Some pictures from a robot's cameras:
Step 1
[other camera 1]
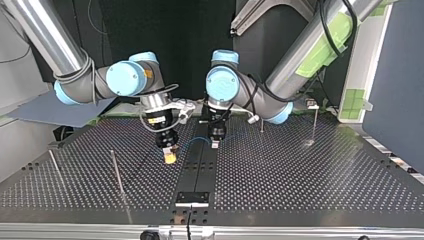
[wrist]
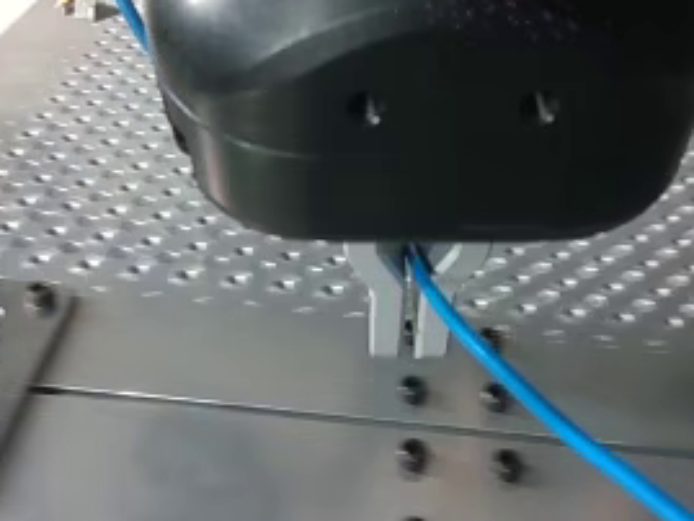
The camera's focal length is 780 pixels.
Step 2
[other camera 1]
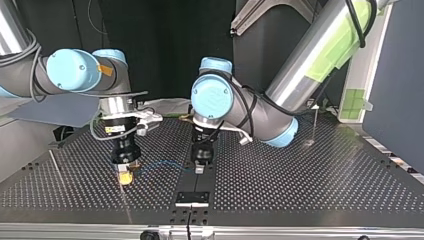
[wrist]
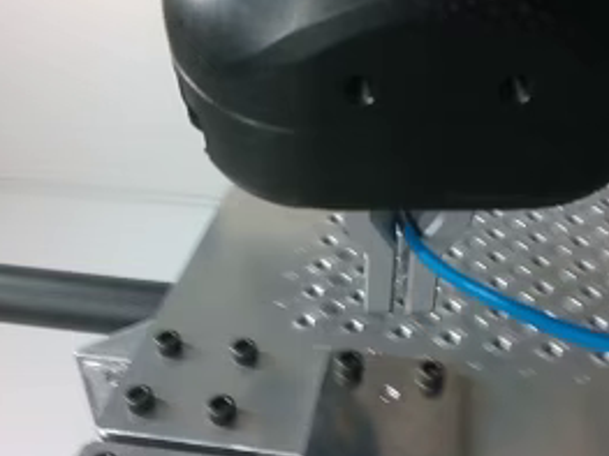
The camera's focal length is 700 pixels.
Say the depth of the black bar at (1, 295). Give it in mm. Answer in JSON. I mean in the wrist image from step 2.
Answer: {"result_mm": 362}
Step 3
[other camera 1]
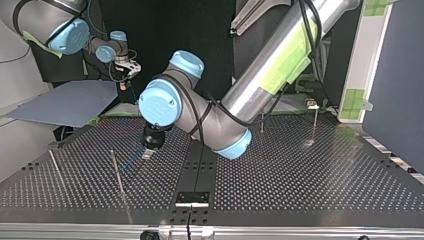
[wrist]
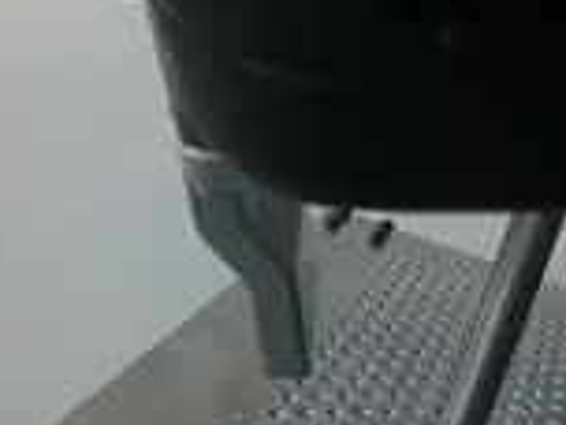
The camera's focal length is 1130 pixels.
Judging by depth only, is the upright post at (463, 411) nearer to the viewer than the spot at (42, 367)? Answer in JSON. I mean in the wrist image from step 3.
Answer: {"result": true}
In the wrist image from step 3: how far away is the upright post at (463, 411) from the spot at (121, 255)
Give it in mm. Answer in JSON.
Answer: {"result_mm": 1097}
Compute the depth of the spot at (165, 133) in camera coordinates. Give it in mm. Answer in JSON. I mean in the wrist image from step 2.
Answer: {"result_mm": 1564}
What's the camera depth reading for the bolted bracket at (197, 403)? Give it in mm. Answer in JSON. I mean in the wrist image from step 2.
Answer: {"result_mm": 255}
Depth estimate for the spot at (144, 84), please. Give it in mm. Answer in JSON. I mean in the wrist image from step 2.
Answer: {"result_mm": 1508}
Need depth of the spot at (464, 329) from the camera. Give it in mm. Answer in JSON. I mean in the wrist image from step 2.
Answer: {"result_mm": 285}
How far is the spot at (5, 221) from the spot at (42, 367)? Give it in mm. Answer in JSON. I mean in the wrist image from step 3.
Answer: {"result_mm": 181}
